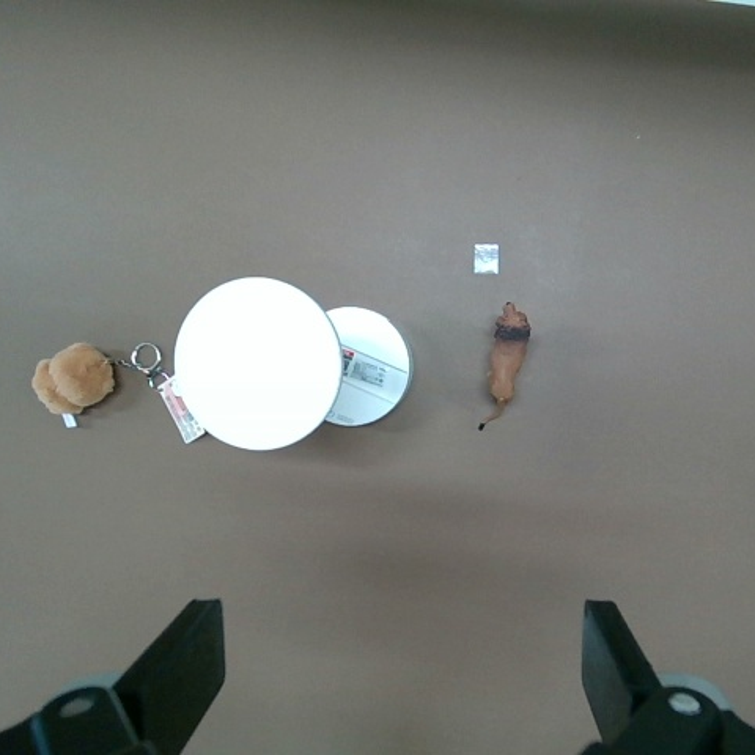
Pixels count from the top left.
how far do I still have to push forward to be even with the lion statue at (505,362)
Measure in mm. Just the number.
420
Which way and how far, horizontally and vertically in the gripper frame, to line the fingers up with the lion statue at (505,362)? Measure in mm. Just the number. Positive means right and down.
(68, -46)
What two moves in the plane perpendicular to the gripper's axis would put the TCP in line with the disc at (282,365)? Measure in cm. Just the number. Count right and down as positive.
(-9.9, -5.3)
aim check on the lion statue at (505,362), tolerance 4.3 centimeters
no
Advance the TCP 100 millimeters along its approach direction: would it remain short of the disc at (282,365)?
yes
